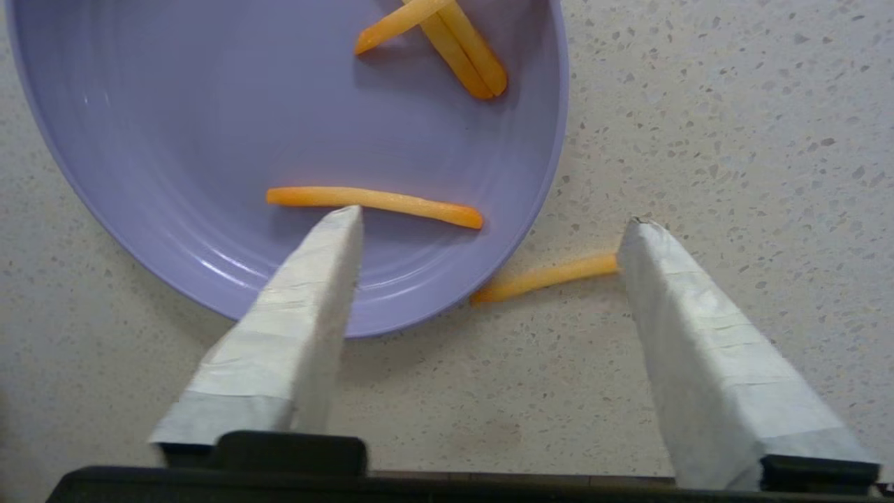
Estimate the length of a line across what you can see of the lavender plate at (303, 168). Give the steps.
True span: about 18.9 cm
Endpoints: (61, 168), (555, 168)
Span in pixels = 555 - 61 = 494 px
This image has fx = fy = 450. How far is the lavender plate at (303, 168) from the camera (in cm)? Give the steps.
Depth = focal length * true span / span in pixels = 450 * 18.9 / 494 = 17.2 cm
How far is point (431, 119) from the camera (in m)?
0.18
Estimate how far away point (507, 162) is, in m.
0.18
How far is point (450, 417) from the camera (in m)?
0.24
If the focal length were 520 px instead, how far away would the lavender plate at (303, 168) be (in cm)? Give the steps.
Depth = focal length * true span / span in pixels = 520 * 18.9 / 494 = 19.9 cm
